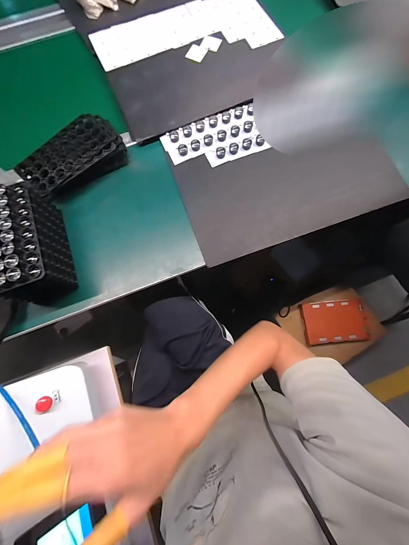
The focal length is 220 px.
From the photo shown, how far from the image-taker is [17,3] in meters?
0.808

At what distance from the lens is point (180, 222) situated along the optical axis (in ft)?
1.665

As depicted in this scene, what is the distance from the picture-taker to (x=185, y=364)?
56.1 centimetres

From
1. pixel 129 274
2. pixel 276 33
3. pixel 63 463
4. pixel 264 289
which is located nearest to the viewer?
pixel 63 463

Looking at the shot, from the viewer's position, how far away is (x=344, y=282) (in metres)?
0.979

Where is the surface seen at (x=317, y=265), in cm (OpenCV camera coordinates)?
(48.6, -3.2, 96.4)

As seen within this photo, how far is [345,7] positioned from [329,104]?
0.351m

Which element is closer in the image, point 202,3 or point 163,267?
point 163,267

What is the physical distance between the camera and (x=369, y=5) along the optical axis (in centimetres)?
58.3

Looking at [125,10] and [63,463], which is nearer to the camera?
[63,463]

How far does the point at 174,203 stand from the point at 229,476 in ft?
1.629

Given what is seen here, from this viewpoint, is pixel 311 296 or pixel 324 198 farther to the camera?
pixel 311 296

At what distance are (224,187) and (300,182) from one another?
172 millimetres

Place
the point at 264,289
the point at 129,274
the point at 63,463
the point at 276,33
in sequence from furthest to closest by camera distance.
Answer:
the point at 264,289, the point at 276,33, the point at 129,274, the point at 63,463

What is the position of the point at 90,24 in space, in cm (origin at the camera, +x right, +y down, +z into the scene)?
(-32.4, -70.2, 63.2)

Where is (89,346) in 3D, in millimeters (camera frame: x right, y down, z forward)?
(-590, 376, 1143)

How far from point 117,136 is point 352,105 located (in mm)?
525

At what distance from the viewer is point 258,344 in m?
0.371

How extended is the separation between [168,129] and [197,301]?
1.408ft

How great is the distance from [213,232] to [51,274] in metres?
0.321

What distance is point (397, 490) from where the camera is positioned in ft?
0.602

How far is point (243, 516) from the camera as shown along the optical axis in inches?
9.18

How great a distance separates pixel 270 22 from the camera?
0.601 meters
